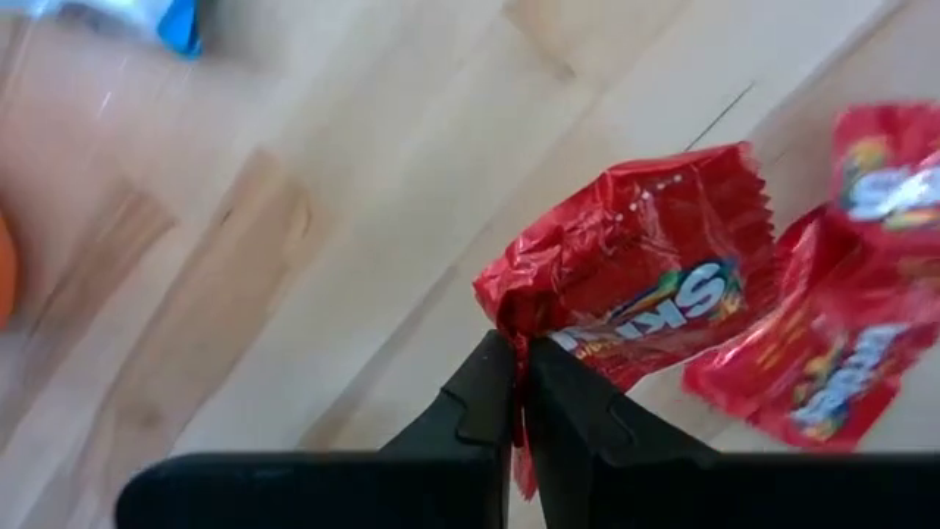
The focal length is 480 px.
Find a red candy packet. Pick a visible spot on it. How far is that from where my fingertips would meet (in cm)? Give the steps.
Where the fingertips would meet: at (518, 352), depth ≈ 11.0 cm
Red candy packet: at (635, 276), depth ≈ 10.0 cm
Forward = object depth − fingertip depth = 10.0 − 11.0 = -1.0 cm
Right of the fingertips ≈ 2.4 cm
Down from the fingertips ≈ -1.7 cm
Total distance = √(forward² + right² + down²) = √((-1.0)² + 2.4² + (-1.7)²) = 3.1 cm
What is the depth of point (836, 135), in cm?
14.4
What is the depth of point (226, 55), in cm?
17.4
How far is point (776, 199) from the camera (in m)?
0.160
